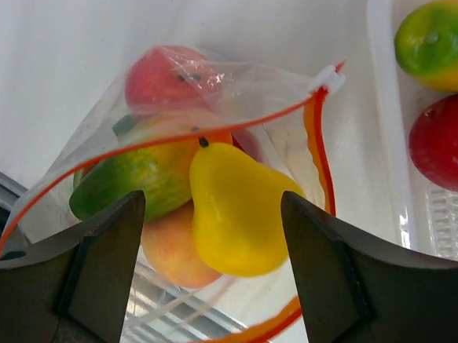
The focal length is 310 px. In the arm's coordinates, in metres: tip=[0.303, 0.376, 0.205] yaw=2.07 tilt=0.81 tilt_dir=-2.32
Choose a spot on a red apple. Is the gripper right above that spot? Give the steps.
Red apple: at (436, 135)
Where the gripper would land: (226, 187)
Offset right in the image: about 0.132 m
Offset up in the image: about 0.026 m
Image right, in the arm's axes = (cos(yaw), sin(yaw)) = (cos(2.07), sin(2.07)) = (-0.479, 0.878)
Image up, in the arm's axes = (-sin(yaw), cos(yaw)) = (-0.878, -0.479)
Move = offset right * image right + offset up * image up = 0.132 * (-0.479, 0.878) + 0.026 * (-0.878, -0.479) = (-0.086, 0.103) m
Goal = tip + move = (0.303, 0.376) + (-0.086, 0.103) = (0.217, 0.479) m
Length of the move = sqrt((-0.086)^2 + 0.103^2) = 0.134 m
Lined up (within 0.02 m)? 0.134 >= 0.02, so no
